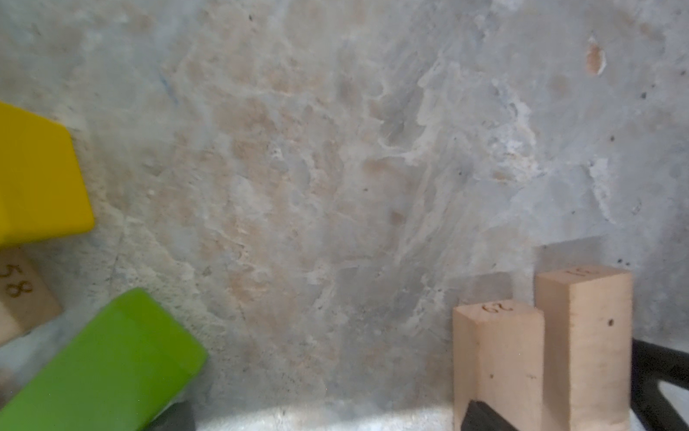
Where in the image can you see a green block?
[75,392]

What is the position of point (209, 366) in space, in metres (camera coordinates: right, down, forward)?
(-0.045, 0.047, 0.089)

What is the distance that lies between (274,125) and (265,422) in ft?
0.305

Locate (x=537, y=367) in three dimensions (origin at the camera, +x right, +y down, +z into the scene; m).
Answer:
(0.064, 0.048, 0.096)

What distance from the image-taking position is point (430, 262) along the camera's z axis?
0.339 ft

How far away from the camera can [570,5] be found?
0.110 metres

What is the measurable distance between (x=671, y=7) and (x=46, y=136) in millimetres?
200

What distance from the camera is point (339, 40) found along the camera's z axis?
0.096 m

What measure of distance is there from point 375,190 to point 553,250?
0.237 ft

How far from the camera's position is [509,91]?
0.107 m

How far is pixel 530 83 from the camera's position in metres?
0.109

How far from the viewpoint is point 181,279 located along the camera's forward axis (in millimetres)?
87

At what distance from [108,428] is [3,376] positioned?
0.138ft

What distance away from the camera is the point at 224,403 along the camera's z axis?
9.0 centimetres

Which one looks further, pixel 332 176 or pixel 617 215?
pixel 617 215

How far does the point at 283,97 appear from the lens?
93mm
